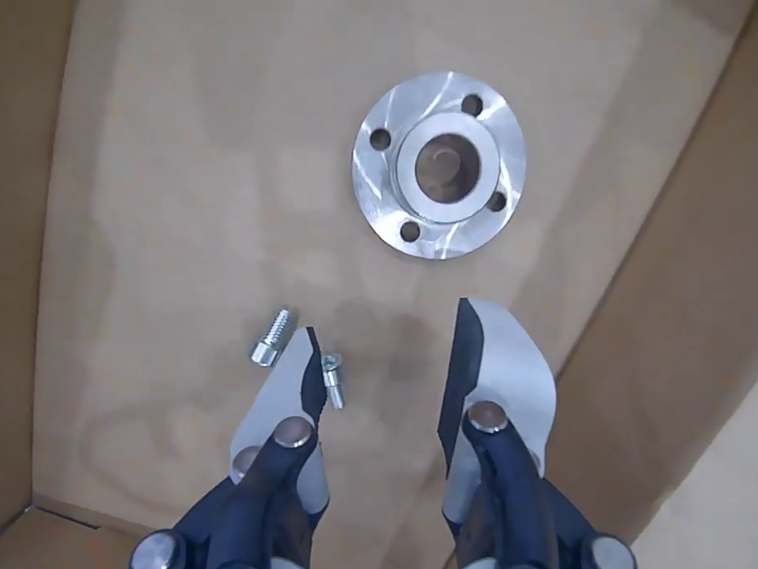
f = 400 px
[request] To find the flange in the image after spotting the small bolt seen at [268, 348], should I look left or right?
[reply] right
[request] If this shot were displayed unmirrored, unlike a selfie preview, is the flange on the left or right of the small bolt seen at [268, 348]?
[reply] right
